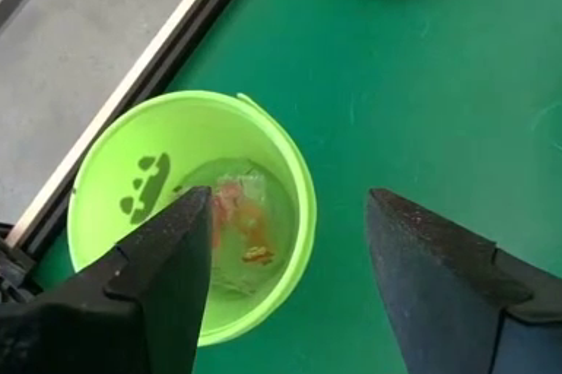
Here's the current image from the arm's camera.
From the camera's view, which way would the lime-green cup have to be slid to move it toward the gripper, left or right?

right

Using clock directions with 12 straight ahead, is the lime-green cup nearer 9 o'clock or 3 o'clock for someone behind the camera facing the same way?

9 o'clock

